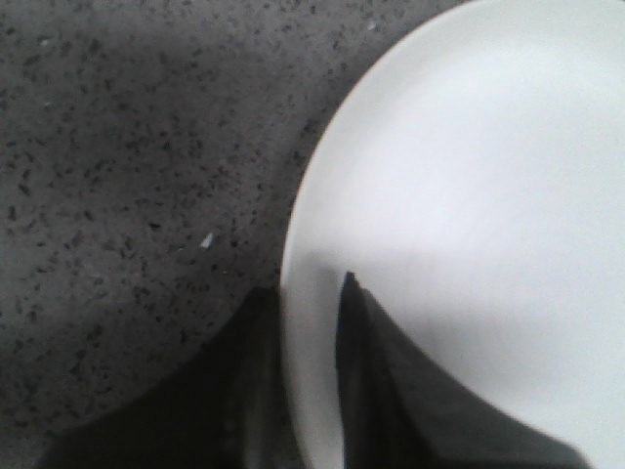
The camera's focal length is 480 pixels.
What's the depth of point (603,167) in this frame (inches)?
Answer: around 6.7 inches
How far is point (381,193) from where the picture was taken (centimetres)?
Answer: around 14.6 centimetres
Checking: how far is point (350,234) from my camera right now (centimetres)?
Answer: around 14.2 centimetres
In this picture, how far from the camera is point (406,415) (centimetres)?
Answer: around 7.1 centimetres
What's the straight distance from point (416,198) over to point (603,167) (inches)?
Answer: around 2.9 inches
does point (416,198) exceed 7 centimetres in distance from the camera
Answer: yes
